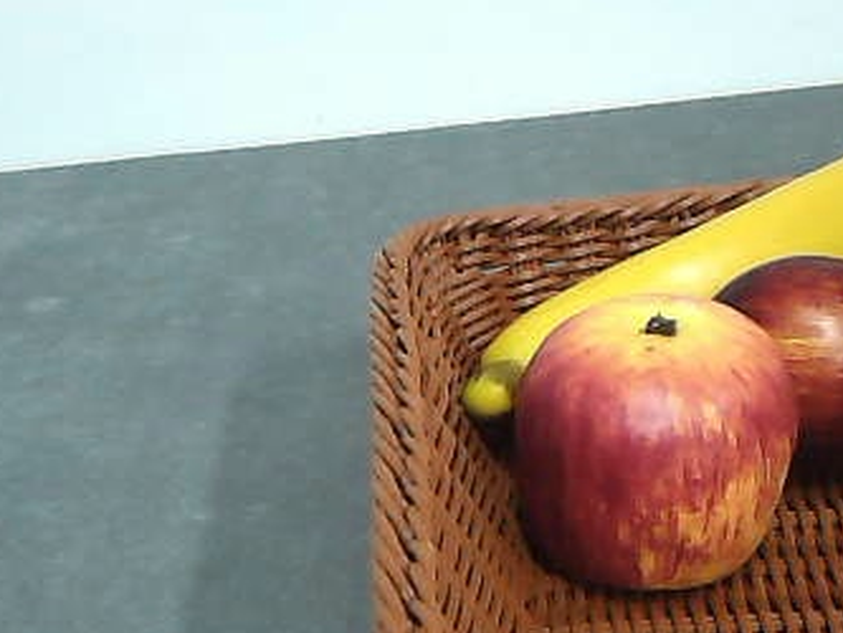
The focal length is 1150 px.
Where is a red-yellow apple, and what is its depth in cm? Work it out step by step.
Position in the image: (654, 401)
Edge pixels: (655, 297), (655, 588)
Apparent size = 588 − 297 = 291 px
True size ≈ 7.3 cm
Depth = focal length × true size / apparent size = 1150 × 7.3 / 291 = 28.8 cm
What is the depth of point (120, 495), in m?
0.382
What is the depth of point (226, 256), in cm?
55.6
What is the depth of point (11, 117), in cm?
67.8
